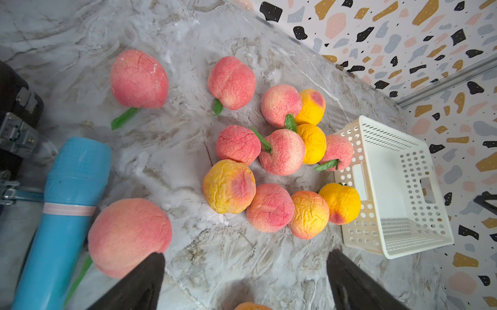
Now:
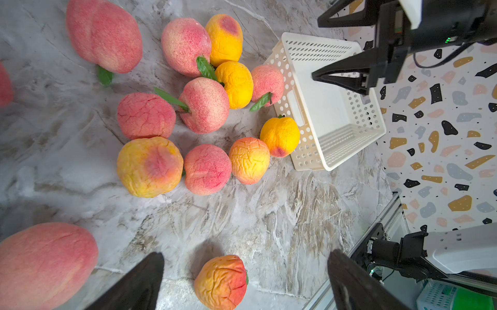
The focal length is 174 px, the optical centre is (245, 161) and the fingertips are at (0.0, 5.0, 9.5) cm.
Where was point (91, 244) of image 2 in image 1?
[170, 232]
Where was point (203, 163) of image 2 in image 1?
[273, 199]
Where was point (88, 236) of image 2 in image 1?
[170, 225]
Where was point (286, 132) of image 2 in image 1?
[349, 200]
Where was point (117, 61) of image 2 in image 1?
[234, 100]
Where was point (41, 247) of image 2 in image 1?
[144, 217]
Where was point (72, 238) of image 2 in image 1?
[163, 220]
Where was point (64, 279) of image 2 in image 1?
[146, 253]
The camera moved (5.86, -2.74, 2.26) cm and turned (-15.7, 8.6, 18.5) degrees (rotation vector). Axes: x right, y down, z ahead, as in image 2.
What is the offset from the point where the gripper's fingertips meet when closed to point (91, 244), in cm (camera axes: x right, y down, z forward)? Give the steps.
Match in image 1: (170, 232)
Lens distortion: small
Without the rotation = (170, 232) rotated by (15.7, -8.6, -18.5) degrees = (165, 208)
Parallax in x = 165 − 91 = 74 px
Pixels from centre = 165 − 245 = -80 px
Depth = (focal length × move right − pixels from centre × move ahead) ÷ parallax = (174 × 5.86 − (-80) × 2.26) ÷ 74 = (1019.64 − (-180.8)) ÷ 74 = 1200.44 ÷ 74 = 16.2 cm
Right of the camera ≈ -14.3 cm
Down from the camera ≈ 7.3 cm
From the fingertips = (right, down, depth) − fingertips = (-14.3, 7.3, 16.2) − (0.0, 5.0, 9.5) = (-14.3, 2.3, 6.7) cm
Between the fingers? no
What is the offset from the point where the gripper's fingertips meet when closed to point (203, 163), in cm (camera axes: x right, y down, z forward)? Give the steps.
Match in image 1: (273, 199)
Lens distortion: small
Without the rotation = (273, 199) rotated by (15.7, -8.6, -18.5) degrees = (249, 145)
Parallax in x = 249 − 203 = 46 px
Pixels from centre = 249 − 245 = 4 px
Depth = (focal length × move right − pixels from centre × move ahead) ÷ parallax = (174 × 5.86 − 4 × 2.26) ÷ 46 = (1019.64 − 9.04) ÷ 46 = 1010.6 ÷ 46 = 22.0 cm
Right of the camera = (x − centre x) × depth ÷ focal length = (203 − 245) × 22.0 ÷ 174 = -5.3 cm
Down from the camera = (y − centre y) × depth ÷ focal length = (163 − 161) × 22.0 ÷ 174 = 0.3 cm
From the fingertips = (right, down, depth) − fingertips = (-5.3, 0.3, 22.0) − (0.0, 5.0, 9.5) = (-5.3, -4.7, 12.5) cm
Between the fingers? no
